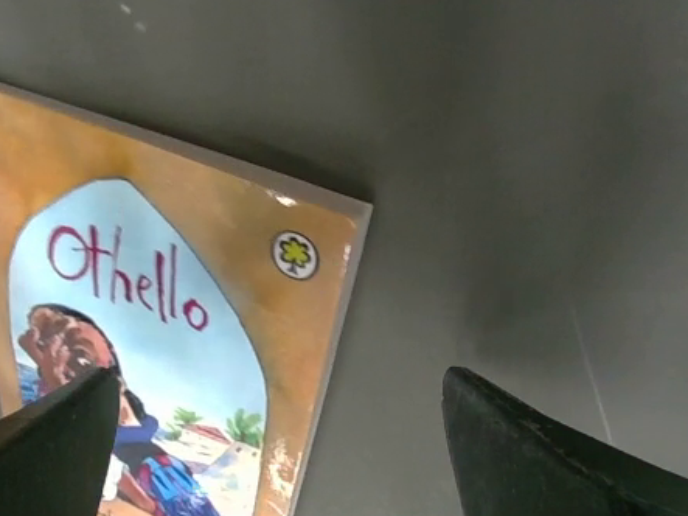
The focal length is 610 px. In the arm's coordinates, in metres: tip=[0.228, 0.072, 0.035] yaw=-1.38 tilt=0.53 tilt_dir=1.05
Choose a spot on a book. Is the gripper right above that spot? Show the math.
Book: pixel (142, 252)
Spot straight below the gripper: (314, 331)
Error right in the image ~ -0.053 m
Error up in the image ~ 0.013 m
Image right, in the arm's axes = (cos(yaw), sin(yaw)) = (cos(-1.38), sin(-1.38)) = (0.190, -0.982)
Image up, in the arm's axes = (-sin(yaw), cos(yaw)) = (0.982, 0.190)
Move = error right * image right + error up * image up = -0.053 * (0.190, -0.982) + 0.013 * (0.982, 0.190) = (0.003, 0.055) m
Target = tip + move = (0.228, 0.072) + (0.003, 0.055) = (0.231, 0.127) m
Distance to move = sqrt(0.003**2 + 0.055**2) = 0.055 m
Lined up (within 0.02 m)? 0.055 >= 0.02, so no
